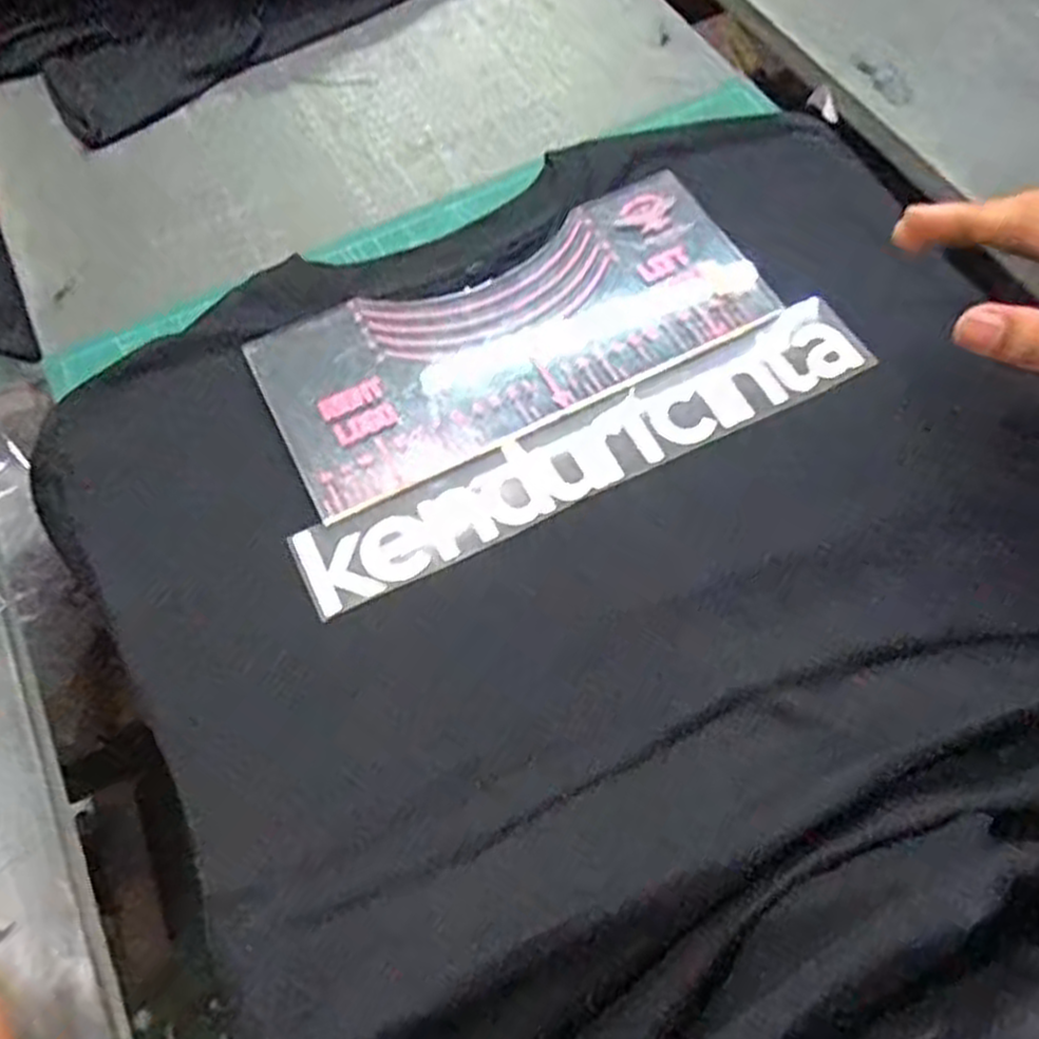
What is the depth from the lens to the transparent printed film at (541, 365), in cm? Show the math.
Opposite edges: (284, 439), (728, 236)
Real size across the line of sight ≈ 25.4 cm
Apparent size = √((728 - 284)² + (439 - 236)²) = 488 px
Focal length ≈ 840 px
Distance = focal length × real size / apparent size = 840 × 25.4 / 488 = 43.7 cm
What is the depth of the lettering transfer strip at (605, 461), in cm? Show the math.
Opposite edges: (304, 580), (851, 331)
Real size across the line of sight ≈ 29.0 cm
Apparent size = √((851 - 304)² + (580 - 331)²) = 601 px
Distance = focal length × real size / apparent size = 840 × 29.0 / 601 = 40.5 cm
